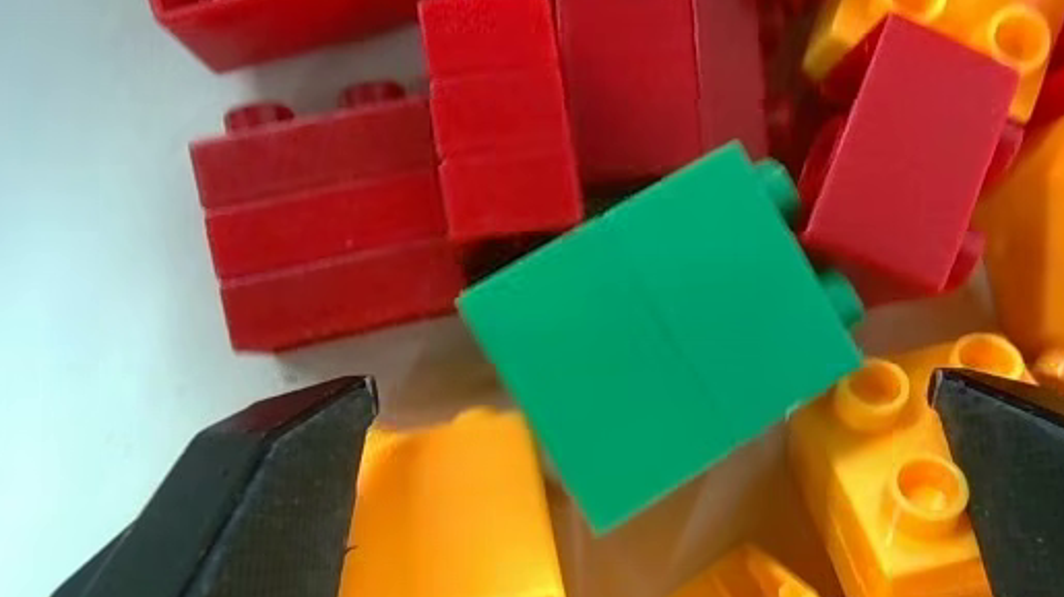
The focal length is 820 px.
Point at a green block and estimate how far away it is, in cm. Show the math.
Position in the image: (672, 329)
Opposite edges: (528, 416), (800, 251)
Span in pixels = √((800 − 528)² + (416 − 251)²) = 318 px
Actual span ≈ 3.6 cm
Distance = focal length × actual span / span in pixels = 820 × 3.6 / 318 = 9.3 cm
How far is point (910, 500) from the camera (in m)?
0.099
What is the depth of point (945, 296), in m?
0.123
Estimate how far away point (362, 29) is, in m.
0.114
